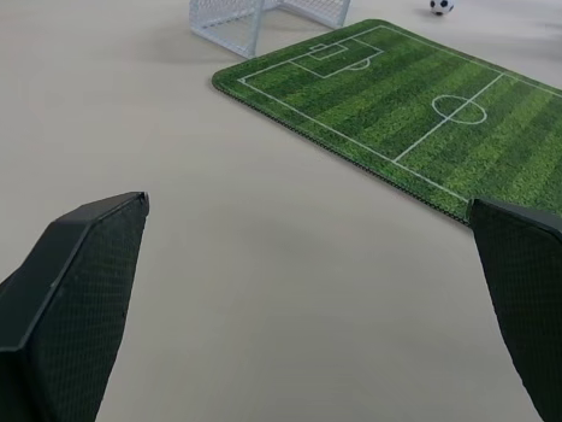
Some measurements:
1. Report the depth value at pixel <455, 139>. Give it in inches. Answer in a sentence.
The depth at pixel <455, 139> is 9.9 inches.
2. Pixel <544, 227> — depth (inches)? Answer in a sentence.
Pixel <544, 227> appears at a camera distance of 3.0 inches.
3. Estimate how far from the lens pixel <230, 98> is. Give it in inches. Answer in a sentence.
Seen from the camera, pixel <230, 98> lies at a depth of 10.1 inches.
